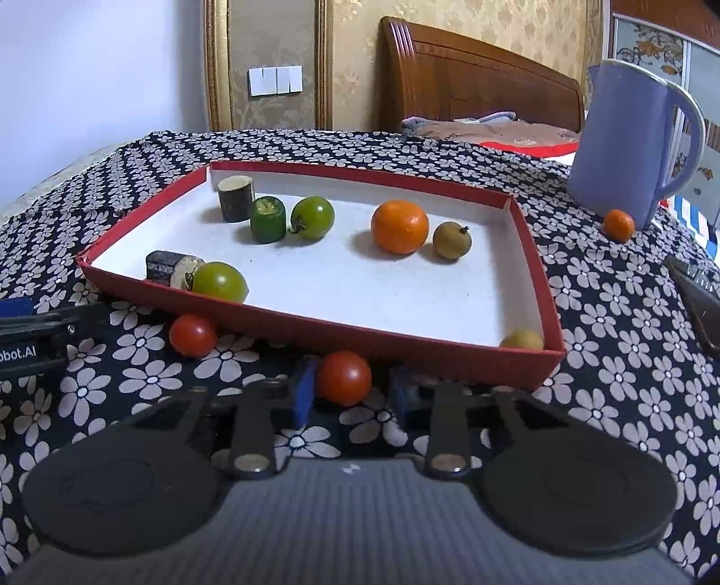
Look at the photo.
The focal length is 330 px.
How far away from the viewer does the flowered cloth at <630, 360> sit (cm)?
16.8 cm
Depth estimate for the surface at <540, 283>, please. Give it in cm.
18.8 cm
How far away does the surface at <318, 161> sit from the point where this was shot (cm)?
44.2 cm
Need depth of the surface at <229, 371> from the camera. Give it in cm.
16.9 cm
What depth would a depth sensor at the camera report for the surface at <473, 362> (cm)?
14.8 cm
Seen from the camera, which is farther off, the surface at <308, 178> or the surface at <503, 20>?
the surface at <503, 20>
Give me the direct distance from the surface at <229, 371> to the flowered cloth at <630, 360>. Give it in cm.
26.0 cm
Find the distance between the surface at <555, 401> and the camera. Give it in cm.
14.8 cm
